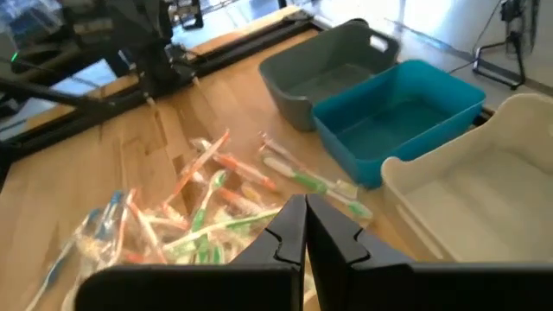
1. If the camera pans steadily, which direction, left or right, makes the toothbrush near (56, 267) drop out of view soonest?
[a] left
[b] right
[b] right
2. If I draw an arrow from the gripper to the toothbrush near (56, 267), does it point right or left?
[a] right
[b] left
[b] left
